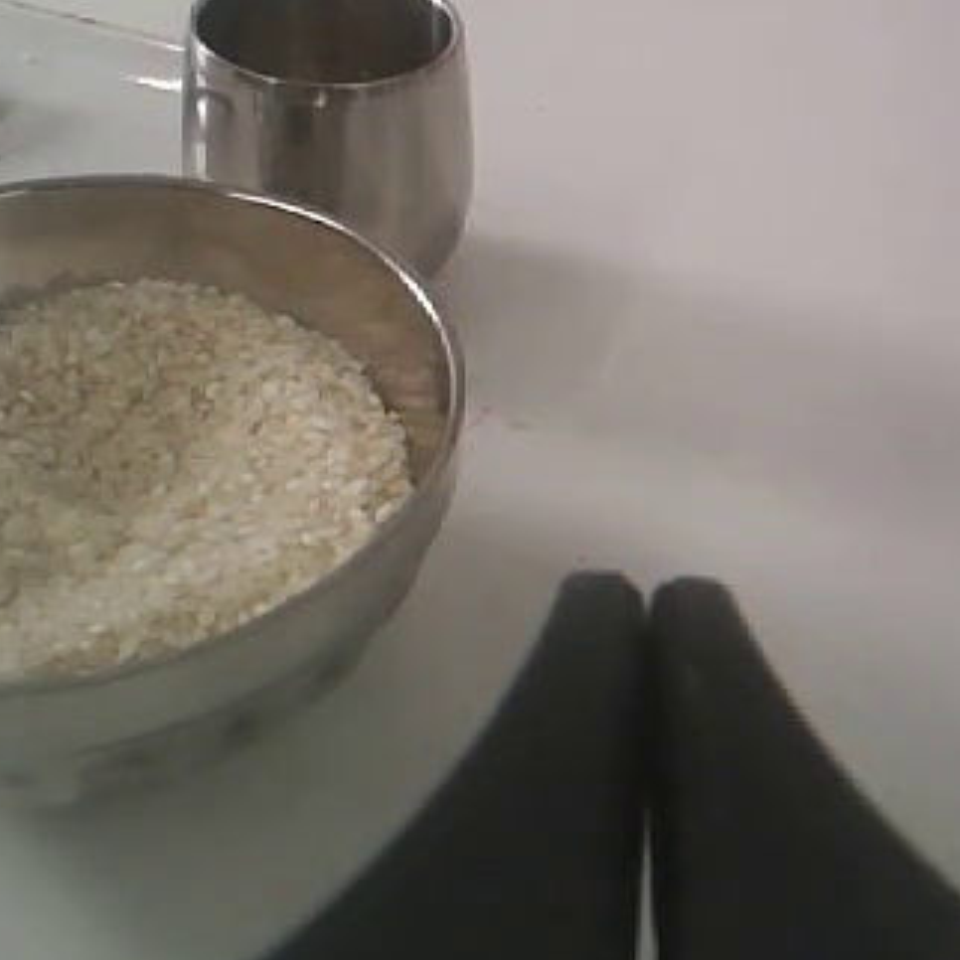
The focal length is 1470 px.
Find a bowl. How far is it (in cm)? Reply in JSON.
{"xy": [31, 743], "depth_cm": 24.3}
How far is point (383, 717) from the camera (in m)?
0.310
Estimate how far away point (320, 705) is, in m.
0.311
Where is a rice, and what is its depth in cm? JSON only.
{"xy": [64, 487], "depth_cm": 29.3}
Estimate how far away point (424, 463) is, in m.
0.300
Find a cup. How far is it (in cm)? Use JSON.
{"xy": [323, 93], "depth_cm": 35.6}
